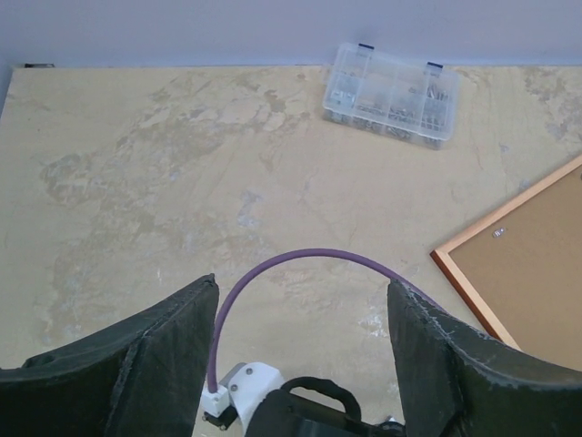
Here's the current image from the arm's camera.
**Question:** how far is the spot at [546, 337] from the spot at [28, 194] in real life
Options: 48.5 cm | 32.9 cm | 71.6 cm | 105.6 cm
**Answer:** 71.6 cm

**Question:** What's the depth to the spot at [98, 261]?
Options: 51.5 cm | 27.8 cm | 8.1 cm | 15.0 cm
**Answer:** 51.5 cm

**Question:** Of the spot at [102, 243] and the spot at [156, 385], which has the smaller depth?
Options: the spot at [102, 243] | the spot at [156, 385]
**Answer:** the spot at [156, 385]

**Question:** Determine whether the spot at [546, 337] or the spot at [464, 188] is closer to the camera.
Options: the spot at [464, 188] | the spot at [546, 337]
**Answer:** the spot at [546, 337]

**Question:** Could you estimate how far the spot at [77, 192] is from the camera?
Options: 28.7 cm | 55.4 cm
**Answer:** 55.4 cm

